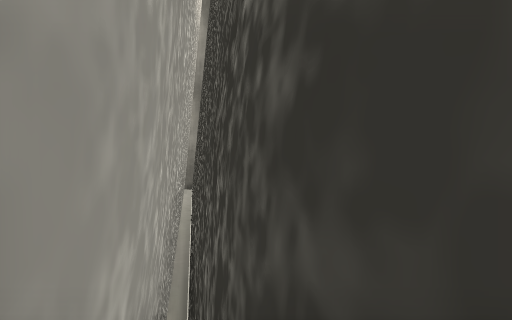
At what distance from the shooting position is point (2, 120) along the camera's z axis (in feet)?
0.209

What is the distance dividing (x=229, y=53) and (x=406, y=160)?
1.776 ft

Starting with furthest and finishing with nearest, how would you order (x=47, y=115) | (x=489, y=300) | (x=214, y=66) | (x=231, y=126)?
(x=214, y=66)
(x=231, y=126)
(x=47, y=115)
(x=489, y=300)

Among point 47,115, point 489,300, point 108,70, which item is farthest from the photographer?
point 108,70

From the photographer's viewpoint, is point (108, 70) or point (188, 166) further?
point (188, 166)

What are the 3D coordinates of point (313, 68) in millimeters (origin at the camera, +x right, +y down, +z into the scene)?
(30, -47, 142)

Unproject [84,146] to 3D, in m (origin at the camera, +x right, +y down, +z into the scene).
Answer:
(-0.071, -0.006, 0.114)

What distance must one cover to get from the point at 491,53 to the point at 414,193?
3.5cm

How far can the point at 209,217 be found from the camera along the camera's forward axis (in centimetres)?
66.4

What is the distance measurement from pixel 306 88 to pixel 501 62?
0.325 ft

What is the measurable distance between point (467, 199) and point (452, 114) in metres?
0.019

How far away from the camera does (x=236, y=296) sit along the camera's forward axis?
27.6 cm

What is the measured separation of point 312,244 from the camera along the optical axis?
125 mm

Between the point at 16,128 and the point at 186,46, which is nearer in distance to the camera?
the point at 16,128

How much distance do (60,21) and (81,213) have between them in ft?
0.244

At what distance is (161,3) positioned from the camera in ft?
0.915

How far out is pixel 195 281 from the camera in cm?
98.0

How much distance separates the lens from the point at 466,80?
0.199 ft

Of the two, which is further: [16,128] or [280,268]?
[280,268]

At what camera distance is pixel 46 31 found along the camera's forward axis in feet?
0.257

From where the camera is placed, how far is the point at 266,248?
7.59 inches

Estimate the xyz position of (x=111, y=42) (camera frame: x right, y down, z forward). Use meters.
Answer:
(-0.071, -0.058, 0.136)

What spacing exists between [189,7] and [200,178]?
0.794 metres
